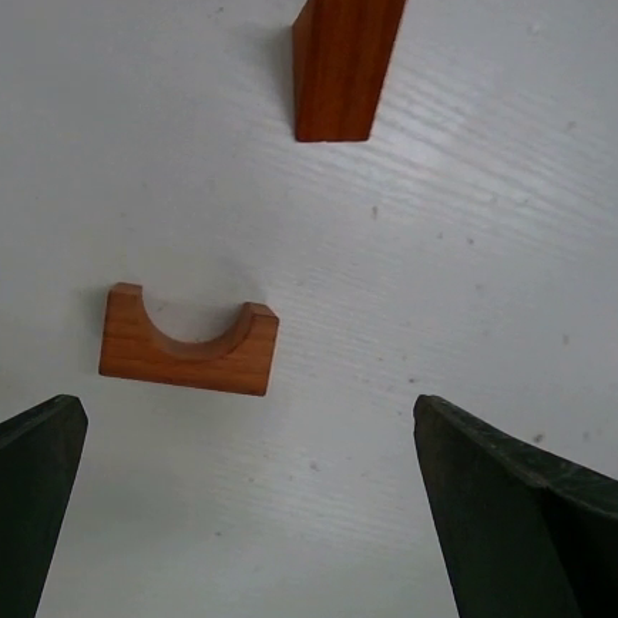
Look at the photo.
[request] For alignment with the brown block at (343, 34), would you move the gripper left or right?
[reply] Right, no doubt.
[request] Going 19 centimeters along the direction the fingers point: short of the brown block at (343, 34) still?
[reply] No
